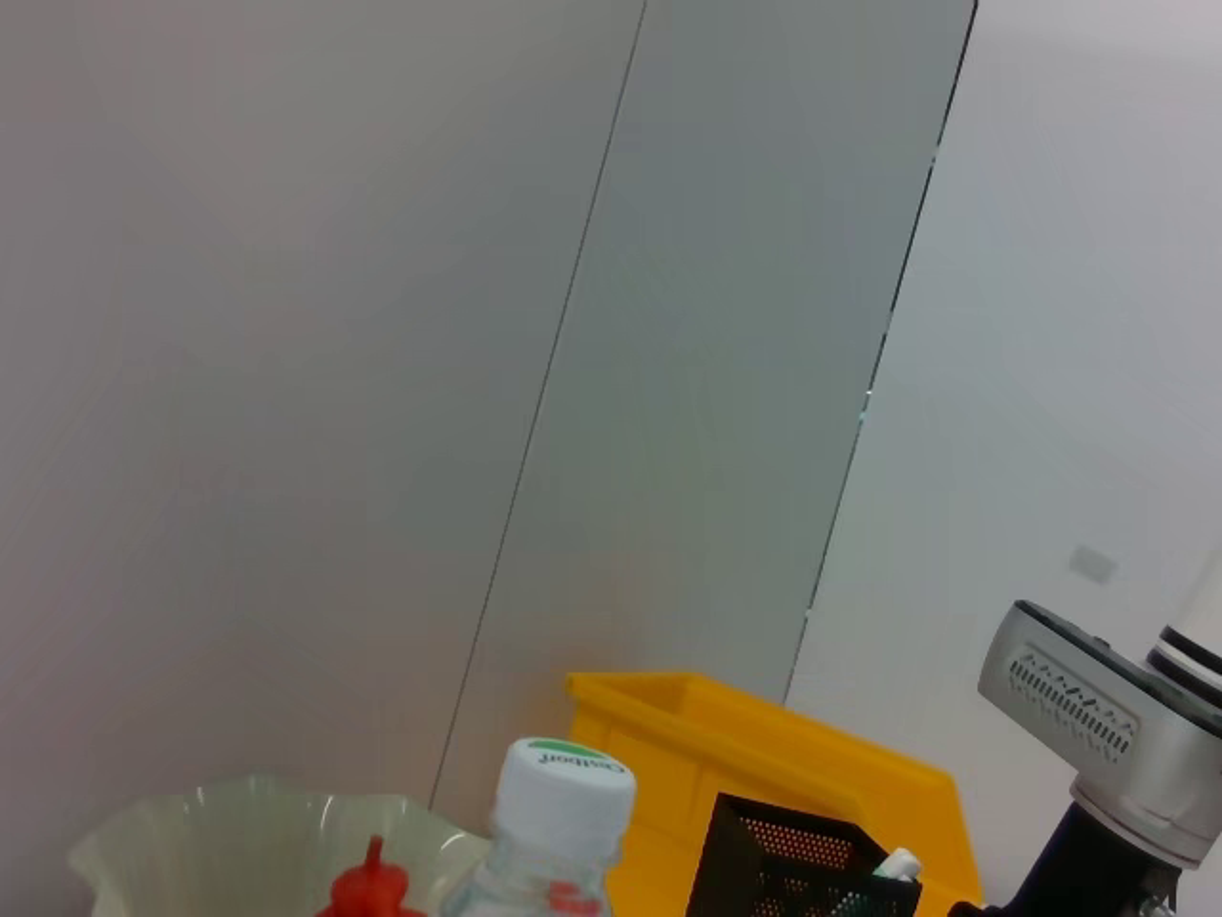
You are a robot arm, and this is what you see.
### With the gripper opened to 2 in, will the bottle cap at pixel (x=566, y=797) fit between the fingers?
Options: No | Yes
Yes

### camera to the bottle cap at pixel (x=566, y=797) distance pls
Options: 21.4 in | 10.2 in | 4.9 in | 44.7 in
10.2 in

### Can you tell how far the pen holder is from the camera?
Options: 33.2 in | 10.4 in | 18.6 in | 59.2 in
18.6 in

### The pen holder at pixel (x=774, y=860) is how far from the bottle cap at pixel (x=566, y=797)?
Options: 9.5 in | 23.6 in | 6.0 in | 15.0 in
9.5 in

